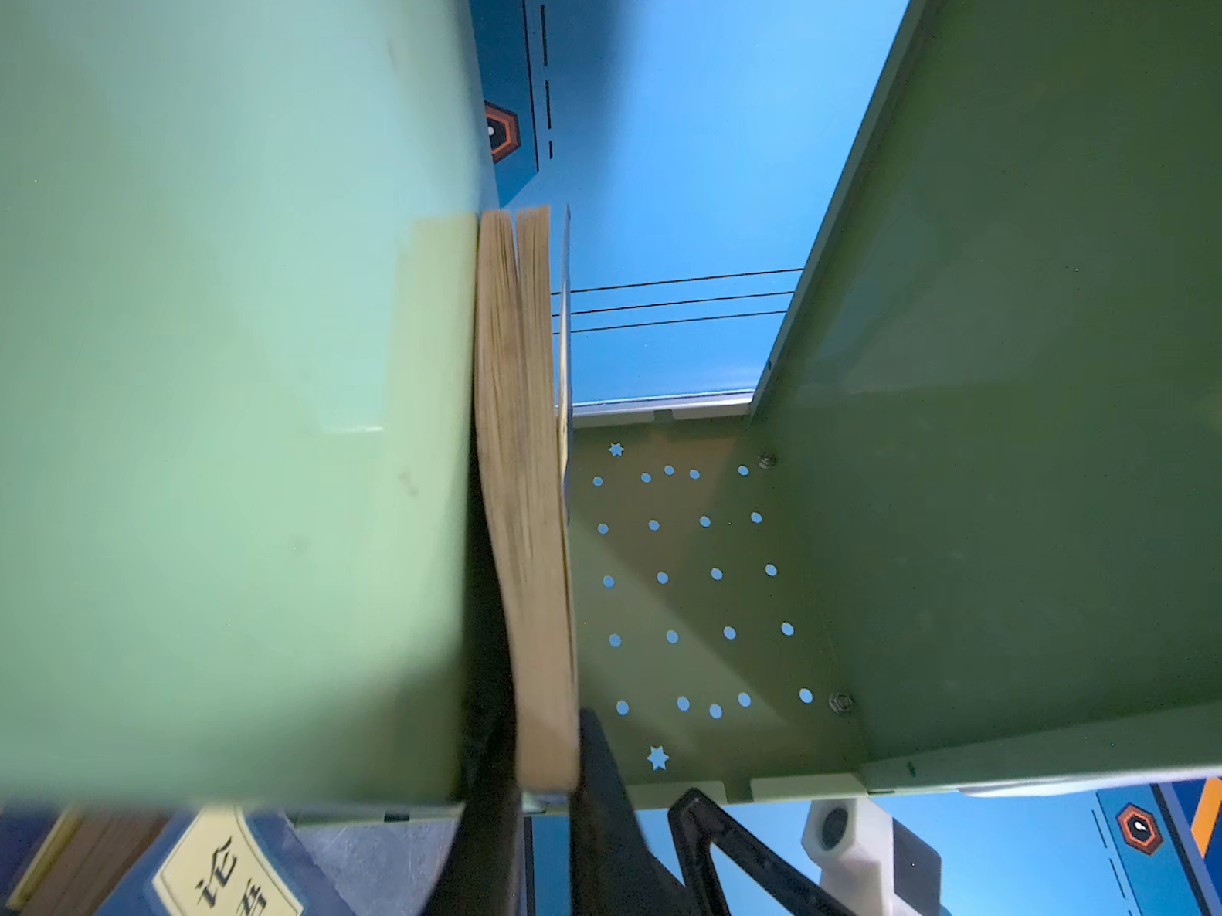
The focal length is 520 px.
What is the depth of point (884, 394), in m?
0.209
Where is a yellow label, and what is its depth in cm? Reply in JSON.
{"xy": [213, 875], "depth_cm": 16.7}
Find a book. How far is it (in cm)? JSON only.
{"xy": [522, 438], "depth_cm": 9.6}
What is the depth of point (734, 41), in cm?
34.4
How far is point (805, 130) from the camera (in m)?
0.407
